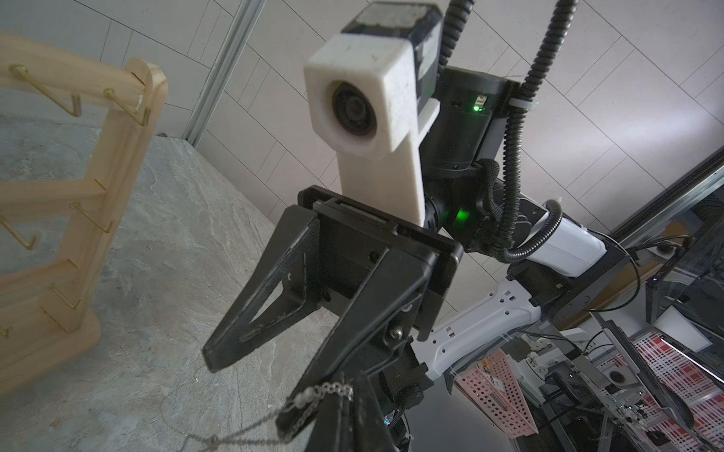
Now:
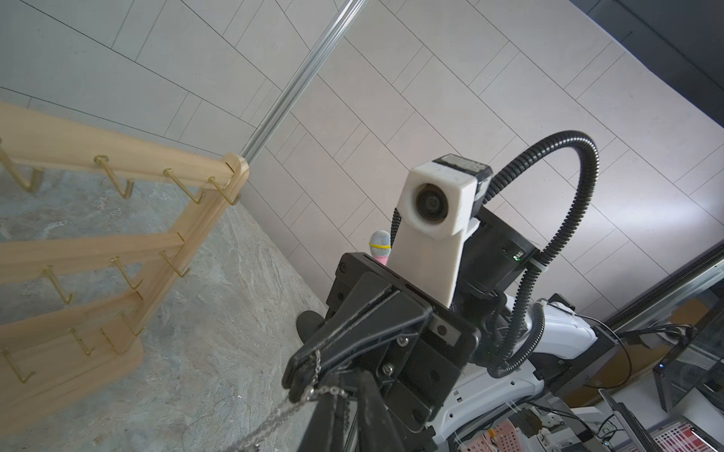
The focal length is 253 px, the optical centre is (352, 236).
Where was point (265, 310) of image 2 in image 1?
[246, 271]
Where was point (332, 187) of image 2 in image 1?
[307, 132]
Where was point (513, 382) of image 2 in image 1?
[507, 312]
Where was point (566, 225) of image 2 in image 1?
moved
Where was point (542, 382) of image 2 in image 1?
[538, 309]
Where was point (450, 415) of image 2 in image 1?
[443, 350]
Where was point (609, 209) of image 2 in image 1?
[608, 123]
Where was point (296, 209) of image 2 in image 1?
[270, 162]
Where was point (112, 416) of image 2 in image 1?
[70, 397]
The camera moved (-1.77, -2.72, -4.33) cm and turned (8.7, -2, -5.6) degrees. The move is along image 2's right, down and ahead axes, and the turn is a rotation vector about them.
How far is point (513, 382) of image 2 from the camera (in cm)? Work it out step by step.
Match in image 1: (507, 312)
Lens distortion: small, but non-square pixels can throw off triangulation
Depth ~ 40.2 cm
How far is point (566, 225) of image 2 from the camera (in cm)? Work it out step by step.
Match in image 1: it moved, so can't triangulate
Depth ~ 18.0 cm
